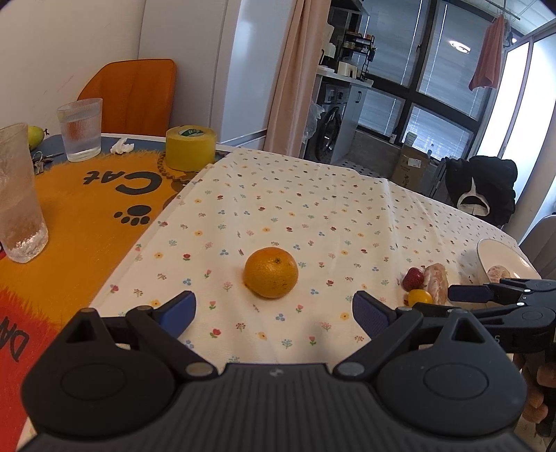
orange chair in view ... Yes
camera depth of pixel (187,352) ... 7 centimeters
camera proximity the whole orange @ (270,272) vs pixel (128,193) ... The whole orange @ (270,272)
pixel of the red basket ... Can't see any red basket
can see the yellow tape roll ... Yes
